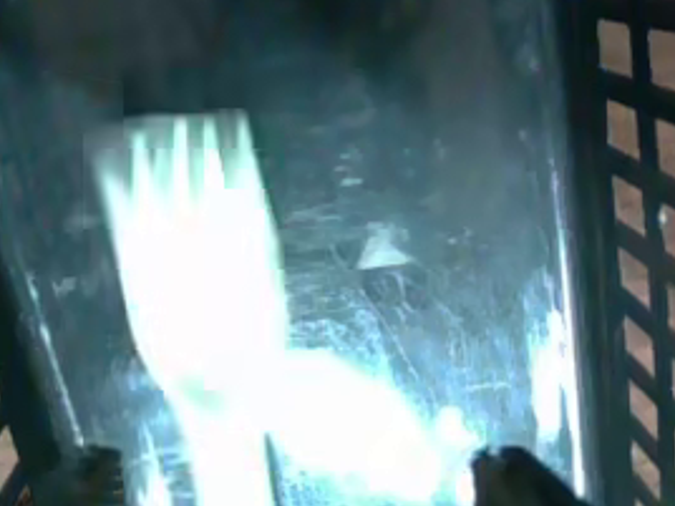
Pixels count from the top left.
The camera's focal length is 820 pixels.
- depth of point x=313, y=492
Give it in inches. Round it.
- Measured from the camera, point x=313, y=492 is 6 inches away.
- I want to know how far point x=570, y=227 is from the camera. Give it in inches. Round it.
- Point x=570, y=227 lies at roughly 6 inches from the camera.
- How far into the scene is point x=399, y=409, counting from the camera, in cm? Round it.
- The distance from the camera to point x=399, y=409 is 16 centimeters.
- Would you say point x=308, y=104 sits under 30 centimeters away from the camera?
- Yep
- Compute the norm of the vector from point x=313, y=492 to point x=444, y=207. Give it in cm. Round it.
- Between point x=313, y=492 and point x=444, y=207, the distance is 6 centimeters.
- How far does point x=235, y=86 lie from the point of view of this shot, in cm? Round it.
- The distance between the lens and point x=235, y=86 is 14 centimeters.
